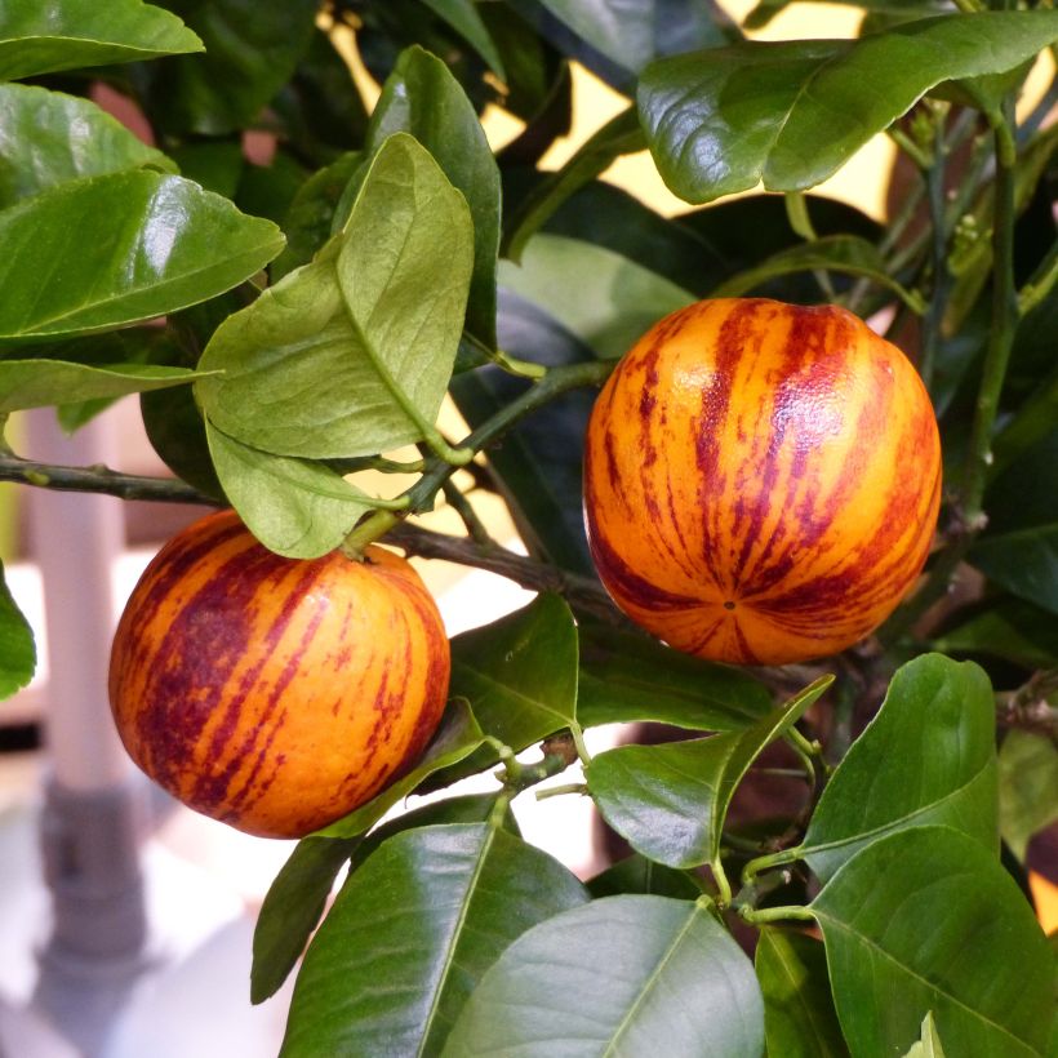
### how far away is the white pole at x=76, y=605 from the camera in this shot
657 millimetres

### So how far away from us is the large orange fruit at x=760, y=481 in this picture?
373 millimetres

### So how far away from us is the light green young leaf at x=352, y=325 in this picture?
361 millimetres

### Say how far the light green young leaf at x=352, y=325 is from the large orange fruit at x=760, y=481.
85 millimetres

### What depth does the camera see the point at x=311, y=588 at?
381 millimetres

